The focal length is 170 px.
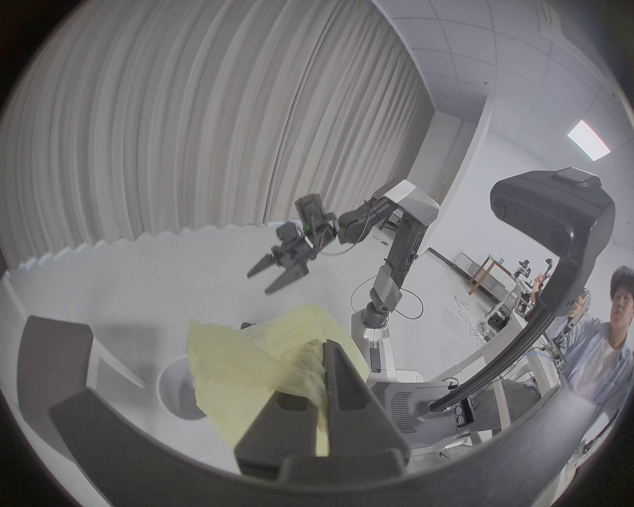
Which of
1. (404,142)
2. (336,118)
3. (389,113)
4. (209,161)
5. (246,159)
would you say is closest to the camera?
(209,161)

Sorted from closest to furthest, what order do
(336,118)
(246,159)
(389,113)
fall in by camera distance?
(246,159) < (336,118) < (389,113)

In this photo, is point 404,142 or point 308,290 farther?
point 404,142

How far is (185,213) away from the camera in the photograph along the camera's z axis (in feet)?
3.914

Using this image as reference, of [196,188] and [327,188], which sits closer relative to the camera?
[196,188]

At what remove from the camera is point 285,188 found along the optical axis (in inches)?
68.87

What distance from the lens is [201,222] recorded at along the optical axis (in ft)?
4.357

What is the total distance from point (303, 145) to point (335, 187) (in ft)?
2.680

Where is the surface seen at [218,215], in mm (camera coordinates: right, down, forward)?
(-917, -359, 1418)

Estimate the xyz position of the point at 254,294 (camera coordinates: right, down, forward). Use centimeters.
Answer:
(-41.1, 26.0, 106.6)

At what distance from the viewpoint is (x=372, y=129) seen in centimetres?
192.5

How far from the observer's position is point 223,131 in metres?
1.021

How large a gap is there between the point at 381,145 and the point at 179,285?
2914mm

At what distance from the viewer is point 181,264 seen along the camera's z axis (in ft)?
3.292

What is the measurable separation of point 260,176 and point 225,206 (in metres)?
0.431

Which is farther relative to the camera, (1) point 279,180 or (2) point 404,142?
(2) point 404,142

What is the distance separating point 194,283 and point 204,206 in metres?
0.717

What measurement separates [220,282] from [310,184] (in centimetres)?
147.8

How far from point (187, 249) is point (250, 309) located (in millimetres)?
741

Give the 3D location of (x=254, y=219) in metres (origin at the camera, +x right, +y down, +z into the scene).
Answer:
(-0.664, -0.367, 1.727)

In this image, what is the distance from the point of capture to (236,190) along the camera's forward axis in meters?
1.430

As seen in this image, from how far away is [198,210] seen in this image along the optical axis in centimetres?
124.9

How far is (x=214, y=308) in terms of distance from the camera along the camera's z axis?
86.8 cm
